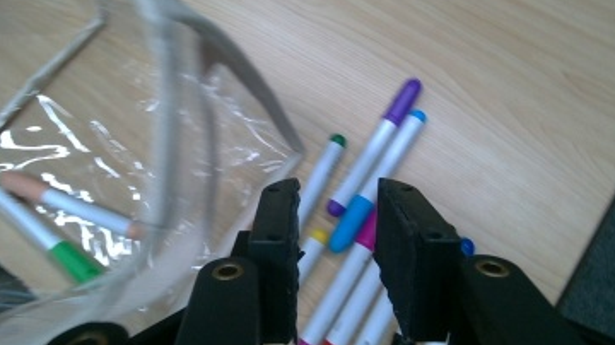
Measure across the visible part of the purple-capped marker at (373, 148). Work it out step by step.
Physical size ≈ 13.3 cm
Edge pixels: (330, 214), (417, 81)
Size in pixels = √((417 − 330)² + (214 − 81)²) = 159 px
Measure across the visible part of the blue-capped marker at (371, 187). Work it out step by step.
Physical size ≈ 13.3 cm
Edge pixels: (333, 250), (419, 111)
Size in pixels = √((419 − 333)² + (250 − 111)²) = 163 px
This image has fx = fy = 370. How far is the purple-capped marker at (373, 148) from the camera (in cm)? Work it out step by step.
Depth = focal length × physical size / size in pixels = 370 × 13.3 / 159 = 30.9 cm
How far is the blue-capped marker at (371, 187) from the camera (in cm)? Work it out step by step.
Depth = focal length × physical size / size in pixels = 370 × 13.3 / 163 = 30.2 cm
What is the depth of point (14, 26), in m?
0.366
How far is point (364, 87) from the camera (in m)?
0.327
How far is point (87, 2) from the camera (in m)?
0.367
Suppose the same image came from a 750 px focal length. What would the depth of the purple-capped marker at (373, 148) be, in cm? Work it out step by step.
Depth = focal length × physical size / size in pixels = 750 × 13.3 / 159 = 62.7 cm
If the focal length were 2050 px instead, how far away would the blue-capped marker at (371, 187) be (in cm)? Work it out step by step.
Depth = focal length × physical size / size in pixels = 2050 × 13.3 / 163 = 167.3 cm
